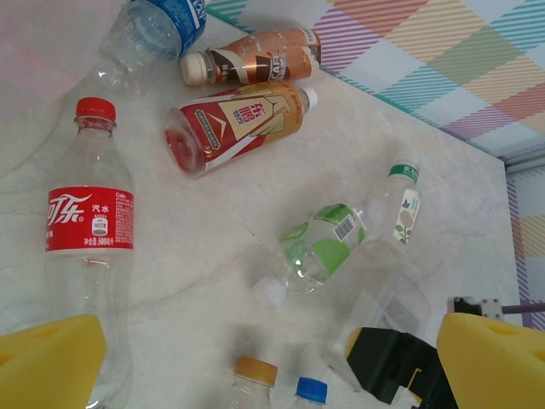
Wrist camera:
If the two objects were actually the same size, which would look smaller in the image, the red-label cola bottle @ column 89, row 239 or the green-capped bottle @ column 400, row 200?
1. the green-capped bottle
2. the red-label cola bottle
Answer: 1
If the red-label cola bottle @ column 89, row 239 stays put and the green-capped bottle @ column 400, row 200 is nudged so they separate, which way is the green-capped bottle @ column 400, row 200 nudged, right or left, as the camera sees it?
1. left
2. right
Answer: 2
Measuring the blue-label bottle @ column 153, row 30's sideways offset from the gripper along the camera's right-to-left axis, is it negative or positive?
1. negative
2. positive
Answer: 2
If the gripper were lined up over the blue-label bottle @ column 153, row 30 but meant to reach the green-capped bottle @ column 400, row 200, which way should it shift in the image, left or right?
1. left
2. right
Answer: 2
